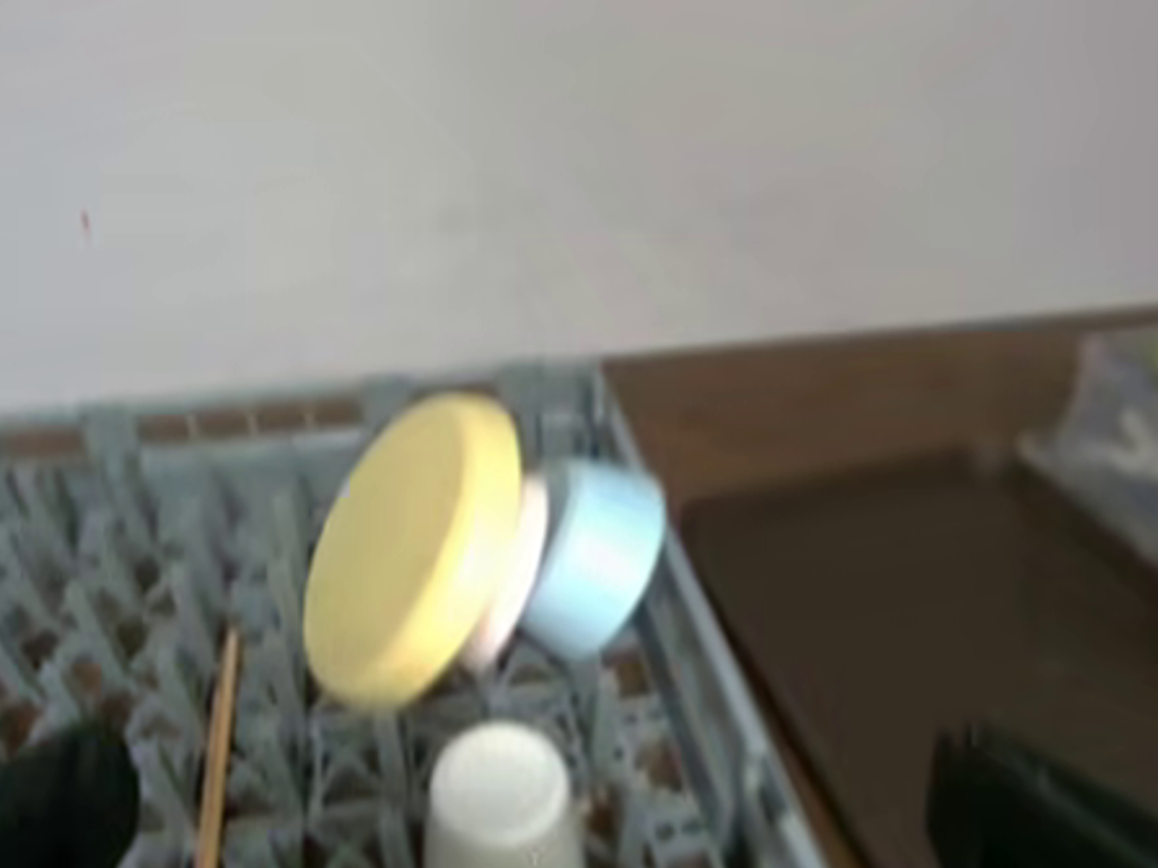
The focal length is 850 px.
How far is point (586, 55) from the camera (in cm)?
62.7
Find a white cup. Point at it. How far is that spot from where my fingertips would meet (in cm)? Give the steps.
Where the fingertips would meet: at (513, 765), depth ≈ 9.5 cm
White cup: at (506, 830), depth ≈ 32.9 cm
Forward = object depth - fingertip depth = 32.9 - 9.5 = 23.4 cm
Right of the fingertips ≈ -0.5 cm
Down from the fingertips ≈ 10.9 cm
Straight-line distance = √(forward² + right² + down²) = √(23.4² + (-0.5)² + 10.9²) = 25.8 cm
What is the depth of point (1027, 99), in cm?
71.5
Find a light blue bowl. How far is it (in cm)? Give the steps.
Location: (604, 496)
Opposite edges: (579, 659), (612, 464)
Apparent span = √((612 - 579)² + (659 - 464)²) = 198 px
Physical span ≈ 10.6 cm
Depth = focal length · physical span / apparent span = 850 · 10.6 / 198 = 45.5 cm
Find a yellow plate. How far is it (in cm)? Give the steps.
Location: (420, 527)
Opposite edges: (340, 697), (488, 401)
Apparent span = √((488 - 340)² + (697 - 401)²) = 331 px
Physical span ≈ 16.8 cm
Depth = focal length · physical span / apparent span = 850 · 16.8 / 331 = 43.1 cm
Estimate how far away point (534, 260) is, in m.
0.72
